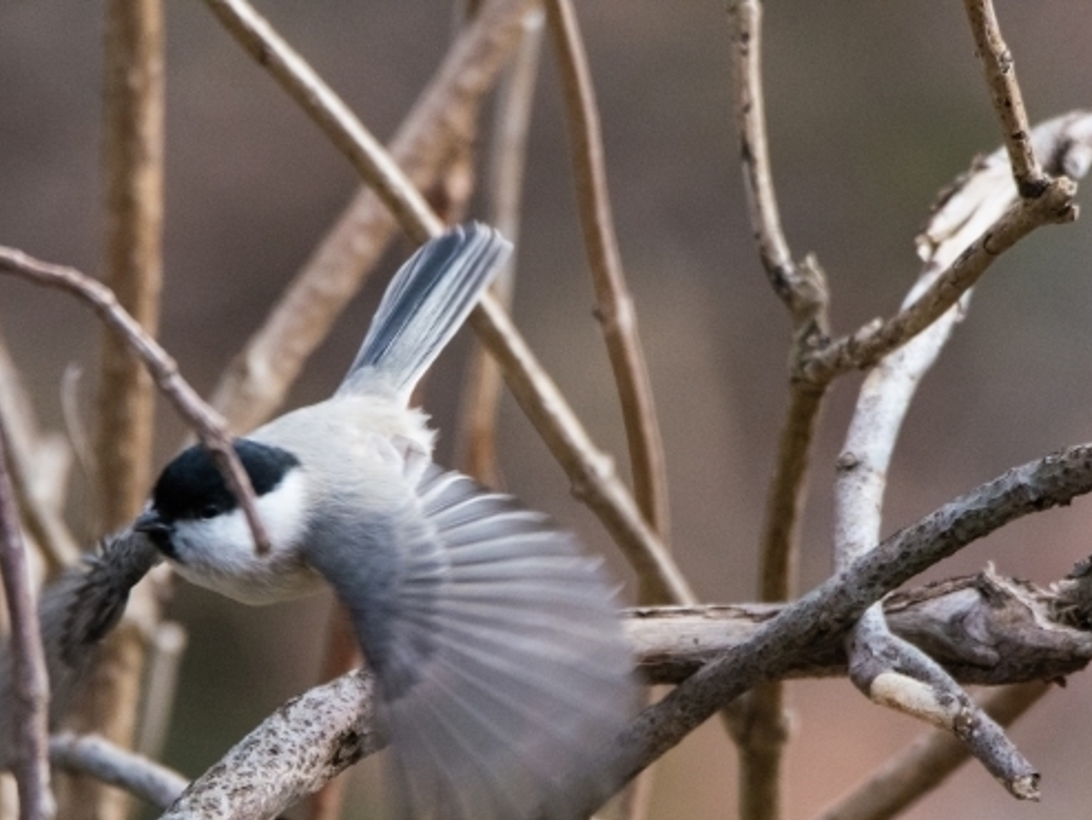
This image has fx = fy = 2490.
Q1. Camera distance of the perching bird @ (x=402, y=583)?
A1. 55.5 centimetres.

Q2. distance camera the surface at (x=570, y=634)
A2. 49.3 centimetres.

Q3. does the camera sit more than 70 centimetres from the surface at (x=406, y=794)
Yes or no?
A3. No.

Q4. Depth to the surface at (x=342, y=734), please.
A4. 48.0 centimetres.

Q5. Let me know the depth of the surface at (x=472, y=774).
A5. 48.3 centimetres.

